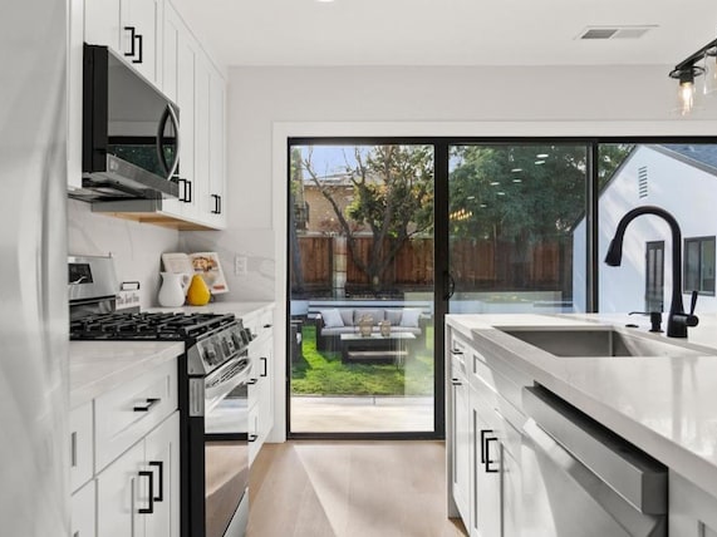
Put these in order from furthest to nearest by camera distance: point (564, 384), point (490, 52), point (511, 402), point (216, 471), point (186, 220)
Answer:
point (490, 52) → point (186, 220) → point (216, 471) → point (511, 402) → point (564, 384)

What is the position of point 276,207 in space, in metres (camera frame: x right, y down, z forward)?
(-0.54, -0.41, 4.00)

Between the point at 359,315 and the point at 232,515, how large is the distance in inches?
78.3

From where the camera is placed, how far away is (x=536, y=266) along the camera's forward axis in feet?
13.6

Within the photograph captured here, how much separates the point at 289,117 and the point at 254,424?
201 centimetres

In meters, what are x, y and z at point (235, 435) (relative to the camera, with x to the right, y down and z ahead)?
(-0.49, 0.66, 2.38)

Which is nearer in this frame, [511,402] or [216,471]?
[511,402]

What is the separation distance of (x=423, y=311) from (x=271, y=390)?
1151mm

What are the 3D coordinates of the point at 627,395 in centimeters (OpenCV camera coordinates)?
(44, 21, 99)

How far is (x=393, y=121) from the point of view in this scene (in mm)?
4010

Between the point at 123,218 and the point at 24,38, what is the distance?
2865 mm

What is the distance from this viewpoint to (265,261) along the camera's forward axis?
400cm

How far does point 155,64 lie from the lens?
263cm

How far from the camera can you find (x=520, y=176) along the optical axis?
13.5ft

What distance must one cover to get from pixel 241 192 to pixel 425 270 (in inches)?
53.0

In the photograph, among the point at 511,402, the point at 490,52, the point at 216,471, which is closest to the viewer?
the point at 511,402

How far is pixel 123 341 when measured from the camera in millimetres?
1862

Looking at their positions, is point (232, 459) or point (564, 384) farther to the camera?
point (232, 459)

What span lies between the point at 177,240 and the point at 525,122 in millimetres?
2428

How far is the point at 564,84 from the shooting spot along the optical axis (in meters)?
4.01

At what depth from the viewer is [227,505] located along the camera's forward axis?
7.40 ft

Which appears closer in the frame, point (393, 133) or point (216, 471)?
point (216, 471)

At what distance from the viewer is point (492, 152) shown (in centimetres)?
412
